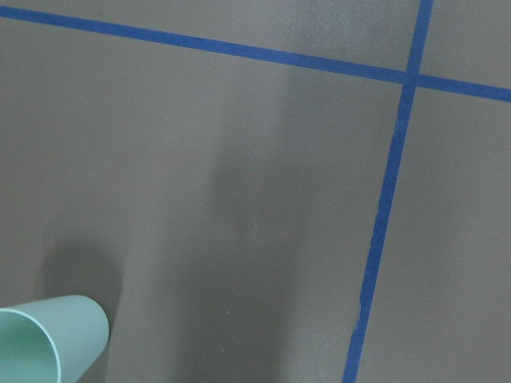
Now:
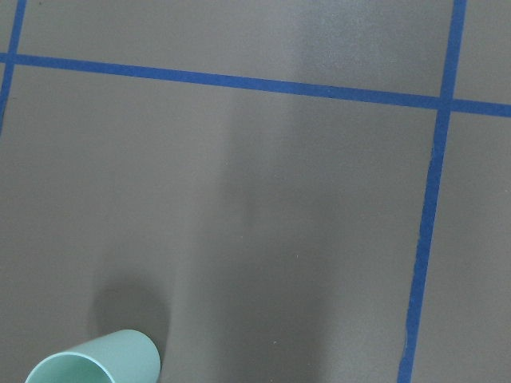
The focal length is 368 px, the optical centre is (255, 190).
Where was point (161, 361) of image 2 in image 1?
[110, 331]
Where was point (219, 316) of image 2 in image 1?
[174, 284]
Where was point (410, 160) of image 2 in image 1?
[374, 134]
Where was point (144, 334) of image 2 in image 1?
[95, 301]
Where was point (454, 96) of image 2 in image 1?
[420, 72]
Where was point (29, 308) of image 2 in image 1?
out of view
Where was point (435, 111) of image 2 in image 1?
[401, 85]
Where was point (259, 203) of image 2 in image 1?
[220, 170]
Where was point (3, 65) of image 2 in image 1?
out of view
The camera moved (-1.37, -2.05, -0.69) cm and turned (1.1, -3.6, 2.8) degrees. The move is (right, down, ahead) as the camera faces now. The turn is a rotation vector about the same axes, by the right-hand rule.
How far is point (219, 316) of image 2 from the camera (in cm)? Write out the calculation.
Same point in image 1: (174, 284)
Lens distortion: small
Corrected for the turn = (174, 284) rotated by (-1.1, 3.6, -2.8) degrees = (202, 294)
Parallax in y = 294 - 316 = -22 px
Pixels from centre = 294 - 190 = 104 px
Depth = (focal length × move down - pixels from centre × move ahead) / parallax = (368 × (-2.05) - 104 × (-0.69)) / (-22) = (-754.4 - (-71.76)) / (-22) = -682.64 / (-22) = 31.0 cm
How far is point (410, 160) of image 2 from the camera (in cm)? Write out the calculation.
Same point in image 1: (374, 134)
Lens distortion: small
Corrected for the turn = (374, 134) rotated by (-1.1, 3.6, -2.8) degrees = (397, 134)
Parallax in y = 134 - 160 = -26 px
Pixels from centre = 134 - 190 = -56 px
Depth = (focal length × move down - pixels from centre × move ahead) / parallax = (368 × (-2.05) - (-56) × (-0.69)) / (-26) = (-754.4 - 38.64) / (-26) = -793.04 / (-26) = 30.5 cm
